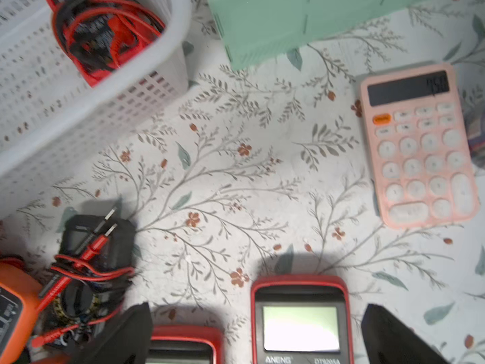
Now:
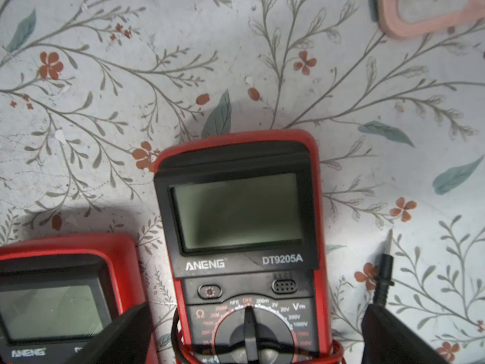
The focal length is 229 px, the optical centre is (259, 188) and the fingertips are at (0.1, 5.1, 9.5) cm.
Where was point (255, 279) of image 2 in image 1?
out of view
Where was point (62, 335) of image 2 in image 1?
out of view
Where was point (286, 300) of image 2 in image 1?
out of view
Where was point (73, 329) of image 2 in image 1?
out of view
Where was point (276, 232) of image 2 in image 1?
[324, 343]
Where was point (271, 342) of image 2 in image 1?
out of view
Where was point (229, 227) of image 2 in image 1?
[295, 337]
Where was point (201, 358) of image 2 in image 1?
out of view
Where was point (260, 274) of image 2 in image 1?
out of view
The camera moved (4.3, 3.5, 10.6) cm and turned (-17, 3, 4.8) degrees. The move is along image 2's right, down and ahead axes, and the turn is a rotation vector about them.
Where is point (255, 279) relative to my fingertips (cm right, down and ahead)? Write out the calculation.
In image 1: out of view, so can't triangulate
Depth by eye ≈ 12.4 cm
Right of the camera ≈ -0.2 cm
Down from the camera ≈ 4.6 cm
From the fingertips = (right, down, depth) − fingertips = (-0.2, 4.6, 12.4) − (0.1, 5.1, 9.5) = (-0.3, -0.5, 2.9) cm
If I closed now, would that point be between the fingertips? no
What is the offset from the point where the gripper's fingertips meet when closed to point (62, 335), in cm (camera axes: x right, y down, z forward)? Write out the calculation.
In image 1: out of view, so can't triangulate
Depth by eye ≈ 14.1 cm
Right of the camera ≈ -12.2 cm
Down from the camera ≈ 8.5 cm
From the fingertips = (right, down, depth) − fingertips = (-12.2, 8.5, 14.1) − (0.1, 5.1, 9.5) = (-12.3, 3.4, 4.6) cm
If I closed now, would that point be between the fingertips? no
